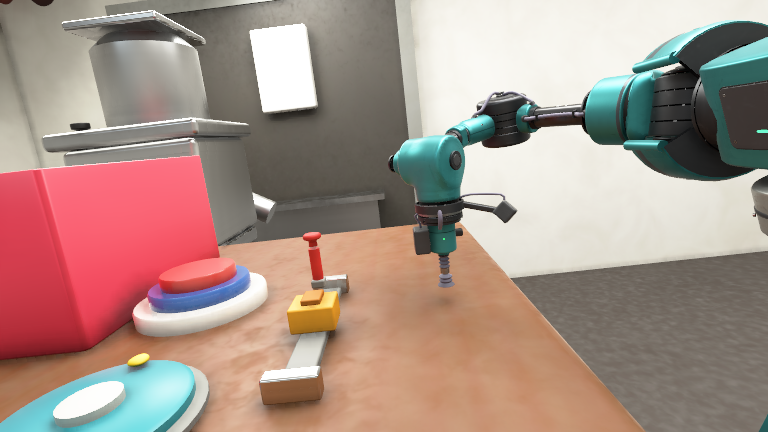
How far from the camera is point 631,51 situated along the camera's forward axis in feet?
9.18

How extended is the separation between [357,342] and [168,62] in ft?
4.45

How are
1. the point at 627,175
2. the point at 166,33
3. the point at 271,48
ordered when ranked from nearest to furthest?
the point at 166,33
the point at 271,48
the point at 627,175

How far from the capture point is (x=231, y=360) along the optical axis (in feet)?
1.61

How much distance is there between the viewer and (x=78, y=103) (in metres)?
2.89

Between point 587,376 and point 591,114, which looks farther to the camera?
point 591,114

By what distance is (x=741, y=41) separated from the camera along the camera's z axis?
17.84 inches

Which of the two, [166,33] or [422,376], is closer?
[422,376]

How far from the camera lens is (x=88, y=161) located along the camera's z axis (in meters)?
1.35

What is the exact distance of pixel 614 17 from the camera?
9.045ft

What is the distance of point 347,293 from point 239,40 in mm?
2644

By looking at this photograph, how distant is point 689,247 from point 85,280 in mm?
3743

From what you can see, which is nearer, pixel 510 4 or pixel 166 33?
pixel 166 33

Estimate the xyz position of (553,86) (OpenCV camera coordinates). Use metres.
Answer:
(1.216, -0.929, 2.847)

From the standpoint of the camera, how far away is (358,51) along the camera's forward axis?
275.1cm

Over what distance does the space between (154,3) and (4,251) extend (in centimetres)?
281.7

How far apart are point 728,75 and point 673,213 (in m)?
3.23

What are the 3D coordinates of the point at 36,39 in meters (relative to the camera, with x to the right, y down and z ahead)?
(-2.464, -1.251, 2.813)

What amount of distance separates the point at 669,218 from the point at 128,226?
11.515 ft

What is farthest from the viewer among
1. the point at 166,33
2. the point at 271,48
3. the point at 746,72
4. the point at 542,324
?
the point at 271,48

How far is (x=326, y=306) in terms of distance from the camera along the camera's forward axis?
1.663 feet

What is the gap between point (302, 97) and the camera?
273.9cm

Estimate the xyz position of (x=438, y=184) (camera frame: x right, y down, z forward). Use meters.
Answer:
(0.073, -0.042, 0.529)
